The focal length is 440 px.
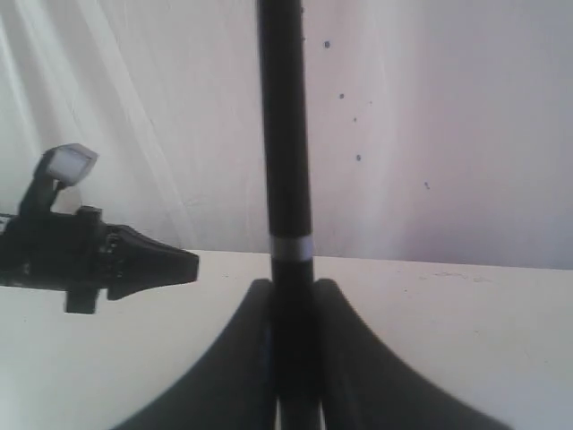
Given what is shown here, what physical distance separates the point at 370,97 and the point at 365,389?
661 mm

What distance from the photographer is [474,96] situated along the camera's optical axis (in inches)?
23.88

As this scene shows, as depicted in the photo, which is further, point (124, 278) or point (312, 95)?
point (312, 95)

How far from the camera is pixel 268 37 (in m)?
0.087

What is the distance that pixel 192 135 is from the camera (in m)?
0.926

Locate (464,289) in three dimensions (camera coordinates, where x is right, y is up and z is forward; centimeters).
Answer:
(23.4, -12.2, 58.3)

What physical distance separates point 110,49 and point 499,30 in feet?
2.474

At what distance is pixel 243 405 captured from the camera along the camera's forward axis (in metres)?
0.065

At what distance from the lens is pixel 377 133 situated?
709 mm

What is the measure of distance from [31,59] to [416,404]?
50.51 inches

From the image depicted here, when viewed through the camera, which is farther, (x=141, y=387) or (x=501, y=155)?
(x=501, y=155)

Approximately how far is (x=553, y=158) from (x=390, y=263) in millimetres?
265

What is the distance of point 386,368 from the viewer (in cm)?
7.5

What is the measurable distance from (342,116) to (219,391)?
27.25 inches

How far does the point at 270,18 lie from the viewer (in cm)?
8.7

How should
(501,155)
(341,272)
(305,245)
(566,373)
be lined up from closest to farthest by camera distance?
1. (305,245)
2. (566,373)
3. (501,155)
4. (341,272)

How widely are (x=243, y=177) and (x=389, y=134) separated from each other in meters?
0.330

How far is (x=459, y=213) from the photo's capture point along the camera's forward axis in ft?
2.238

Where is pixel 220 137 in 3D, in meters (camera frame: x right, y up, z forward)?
(-0.131, 0.119, 0.888)

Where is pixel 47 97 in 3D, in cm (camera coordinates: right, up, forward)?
(-61.2, 25.6, 114.7)

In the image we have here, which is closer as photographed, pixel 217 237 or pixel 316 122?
pixel 316 122

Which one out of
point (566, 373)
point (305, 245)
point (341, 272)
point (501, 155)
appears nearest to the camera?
point (305, 245)

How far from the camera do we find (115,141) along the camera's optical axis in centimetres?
107.4
